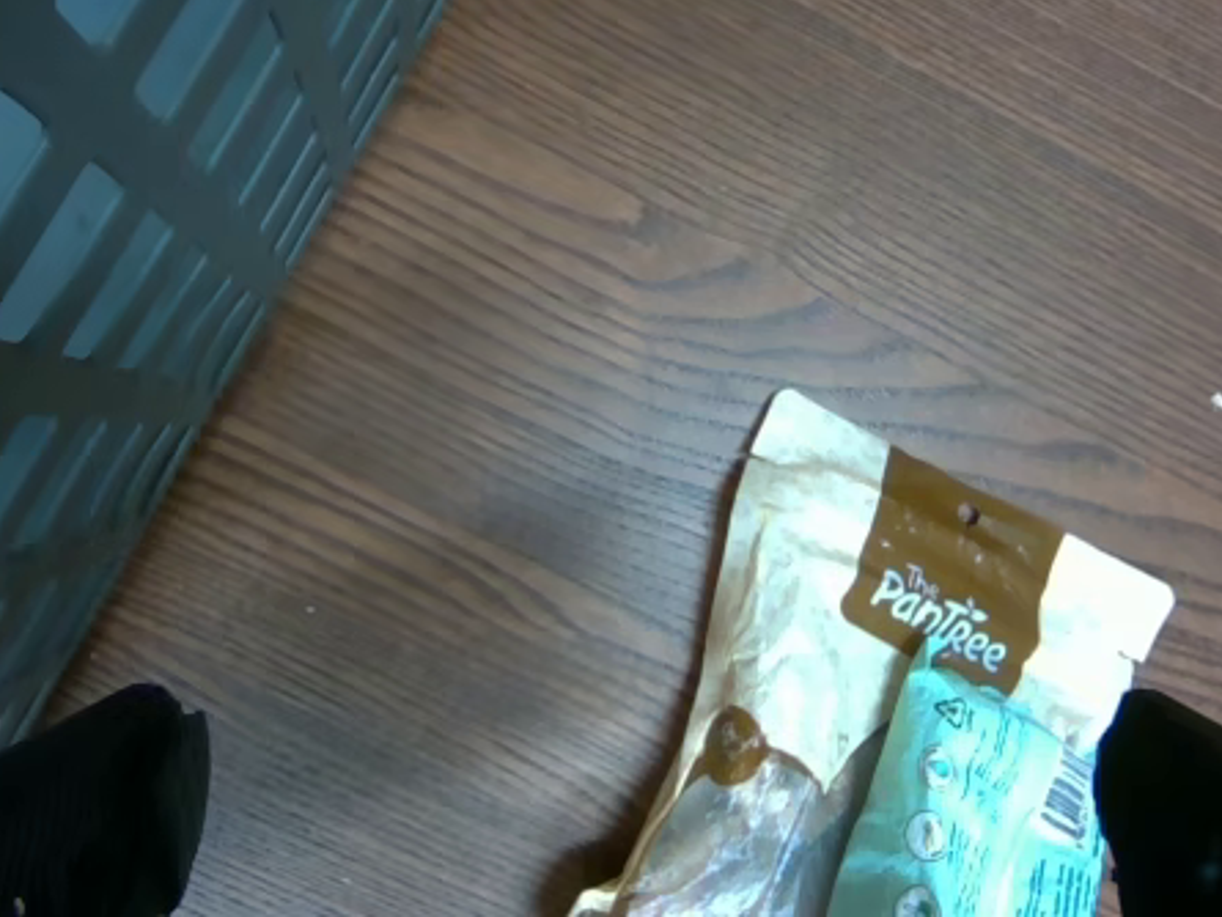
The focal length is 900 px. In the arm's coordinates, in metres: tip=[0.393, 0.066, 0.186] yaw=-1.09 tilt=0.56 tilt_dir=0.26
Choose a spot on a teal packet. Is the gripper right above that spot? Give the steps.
Teal packet: pixel (976, 838)
Where the gripper would land: (538, 582)
Error right in the picture ≈ 0.123 m
Error up in the picture ≈ -0.067 m
Picture right, in the arm's axes = (cos(yaw), sin(yaw)) = (cos(-1.09), sin(-1.09)) = (0.462, -0.887)
Picture up, in the arm's axes = (-sin(yaw), cos(yaw)) = (0.887, 0.462)
Move = error right * picture right + error up * picture up = 0.123 * (0.462, -0.887) + (-0.067) * (0.887, 0.462) = (-0.003, -0.140) m
New position = tip + move = (0.393, 0.066) + (-0.003, -0.140) = (0.390, -0.074) m
Distance to move = sqrt((-0.003)^2 + (-0.140)^2) = 0.140 m
Lined up (within 0.02 m)? 0.140 >= 0.02, so no
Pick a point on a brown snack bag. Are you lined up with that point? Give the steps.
Brown snack bag: pixel (882, 561)
Where the gripper would land: (538, 582)
Error right in the picture ≈ 0.107 m
Error up in the picture ≈ 0.008 m
Picture right, in the arm's axes = (cos(yaw), sin(yaw)) = (cos(-1.09), sin(-1.09)) = (0.462, -0.887)
Picture up, in the arm's axes = (-sin(yaw), cos(yaw)) = (0.887, 0.462)
Move = error right * picture right + error up * picture up = 0.107 * (0.462, -0.887) + 0.008 * (0.887, 0.462) = (0.057, -0.091) m
New position = tip + move = (0.393, 0.066) + (0.057, -0.091) = (0.450, -0.025) m
Distance to move = sqrt(0.057^2 + (-0.091)^2) = 0.107 m
Lined up (within 0.02 m)? 0.107 >= 0.02, so no
